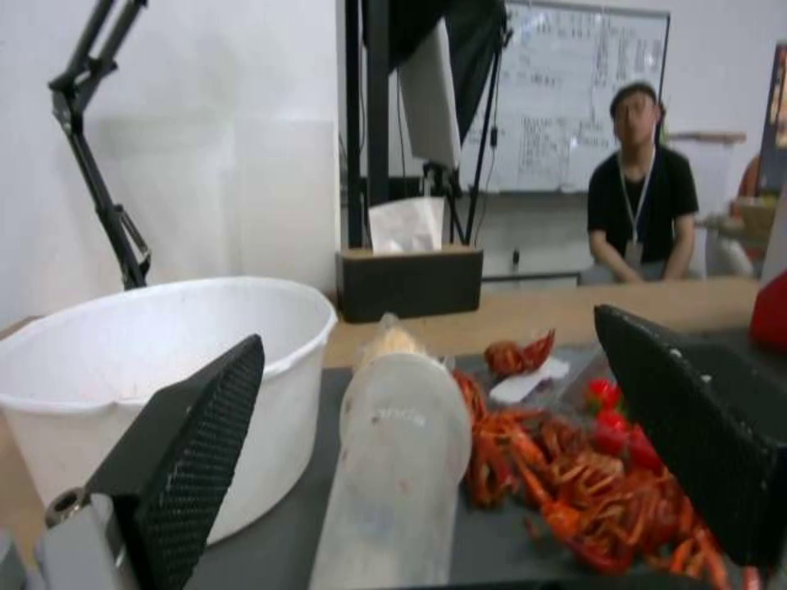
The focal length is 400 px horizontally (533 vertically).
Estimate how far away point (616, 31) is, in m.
2.638
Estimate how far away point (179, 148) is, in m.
0.618
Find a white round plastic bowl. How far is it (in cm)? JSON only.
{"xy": [80, 371], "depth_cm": 31.5}
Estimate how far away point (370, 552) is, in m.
0.185
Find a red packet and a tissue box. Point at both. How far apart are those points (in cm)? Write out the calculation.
Red packet: at (769, 320), depth ≈ 51.8 cm
Tissue box: at (422, 283), depth ≈ 64.6 cm
Gap in the image plane ≈ 45.0 cm
Depth gap = 64.6 − 51.8 = 12.8 cm
Distance = √(gap in the image plane² + depth gap²) = √(45.0² + 12.8²) = 46.8 cm
